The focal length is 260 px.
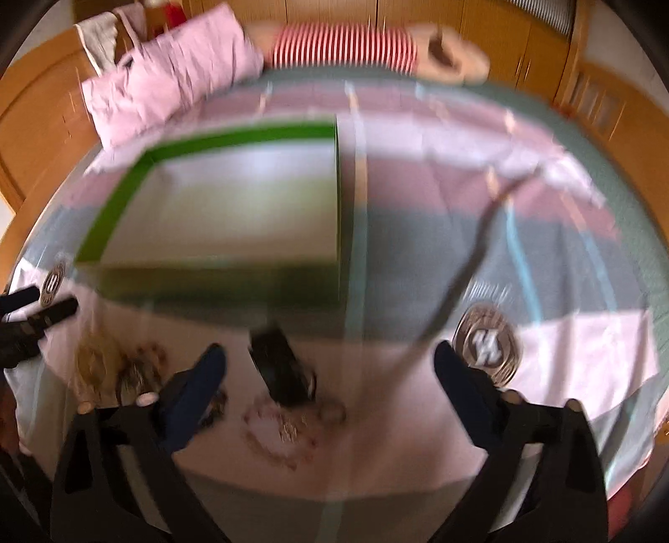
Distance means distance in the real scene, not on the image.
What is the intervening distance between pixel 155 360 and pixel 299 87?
0.642 m

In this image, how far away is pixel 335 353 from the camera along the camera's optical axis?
0.666ft

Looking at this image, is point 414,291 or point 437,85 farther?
point 437,85

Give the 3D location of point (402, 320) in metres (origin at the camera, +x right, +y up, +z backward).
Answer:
(0.063, -0.042, -0.216)

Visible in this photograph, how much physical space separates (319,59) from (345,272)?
0.855 meters

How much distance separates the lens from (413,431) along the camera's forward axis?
166mm

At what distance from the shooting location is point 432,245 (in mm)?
257

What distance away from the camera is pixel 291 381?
5.87 inches

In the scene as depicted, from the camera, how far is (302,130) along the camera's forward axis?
0.277 meters

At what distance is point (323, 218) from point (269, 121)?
0.289 m

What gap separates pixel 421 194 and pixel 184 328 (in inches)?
12.01

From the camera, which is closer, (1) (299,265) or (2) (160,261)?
(1) (299,265)

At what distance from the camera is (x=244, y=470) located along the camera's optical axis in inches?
5.89

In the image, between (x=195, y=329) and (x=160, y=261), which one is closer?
(x=195, y=329)

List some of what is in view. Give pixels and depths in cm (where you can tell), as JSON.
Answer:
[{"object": "pink bead bracelet", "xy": [280, 435]}, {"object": "black watch", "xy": [282, 371], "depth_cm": 14.7}]

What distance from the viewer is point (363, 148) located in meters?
0.353

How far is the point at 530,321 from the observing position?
20.6 centimetres

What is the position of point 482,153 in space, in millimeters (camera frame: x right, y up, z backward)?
(268, 211, -362)
